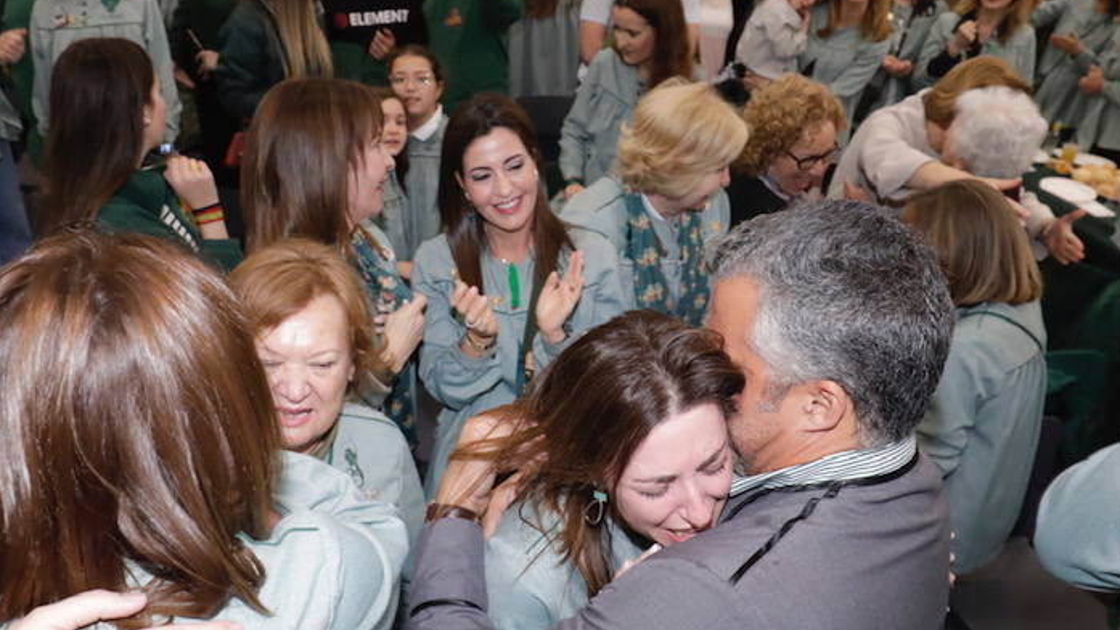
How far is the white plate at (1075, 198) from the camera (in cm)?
405.1
